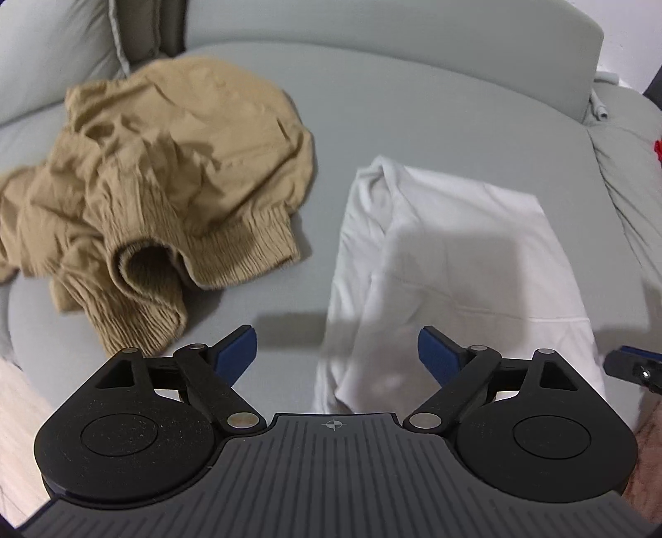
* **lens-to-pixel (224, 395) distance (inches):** 2.8
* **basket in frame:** Nope.
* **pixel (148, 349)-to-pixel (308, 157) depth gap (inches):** 4.8
